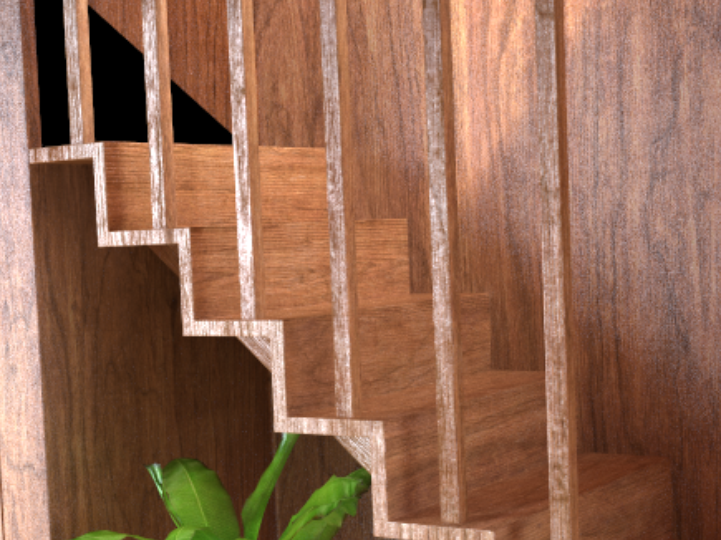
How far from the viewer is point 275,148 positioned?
11.1ft

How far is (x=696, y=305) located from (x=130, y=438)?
1.24 meters

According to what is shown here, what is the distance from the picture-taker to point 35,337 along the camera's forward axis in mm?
2987

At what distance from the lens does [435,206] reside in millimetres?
2534

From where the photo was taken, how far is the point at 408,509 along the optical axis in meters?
2.63

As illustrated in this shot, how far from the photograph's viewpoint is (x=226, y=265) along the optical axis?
2861 mm

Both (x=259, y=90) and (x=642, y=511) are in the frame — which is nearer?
(x=642, y=511)

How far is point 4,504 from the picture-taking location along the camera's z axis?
3.06 meters

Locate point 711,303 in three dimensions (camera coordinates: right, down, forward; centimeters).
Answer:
(72, 7, 311)

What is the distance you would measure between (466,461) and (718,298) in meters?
0.67

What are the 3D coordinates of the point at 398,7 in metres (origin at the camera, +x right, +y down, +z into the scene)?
(0.08, -0.60, 3.46)

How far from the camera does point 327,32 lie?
2.63 metres

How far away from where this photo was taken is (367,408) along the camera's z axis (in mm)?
2756

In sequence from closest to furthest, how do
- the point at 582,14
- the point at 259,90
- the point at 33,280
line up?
the point at 33,280 < the point at 582,14 < the point at 259,90

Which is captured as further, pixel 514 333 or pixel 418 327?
pixel 514 333

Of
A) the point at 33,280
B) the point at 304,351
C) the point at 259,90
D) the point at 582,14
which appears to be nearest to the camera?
the point at 304,351

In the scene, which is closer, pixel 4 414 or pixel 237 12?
pixel 237 12

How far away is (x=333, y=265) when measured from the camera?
2.64 m

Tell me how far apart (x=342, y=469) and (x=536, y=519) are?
3.46 feet

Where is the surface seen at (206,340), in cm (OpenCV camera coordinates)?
(-37, 17, 347)

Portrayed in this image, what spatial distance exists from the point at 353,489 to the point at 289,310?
0.40 meters

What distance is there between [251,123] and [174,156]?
370mm

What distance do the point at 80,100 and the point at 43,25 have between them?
1296 millimetres
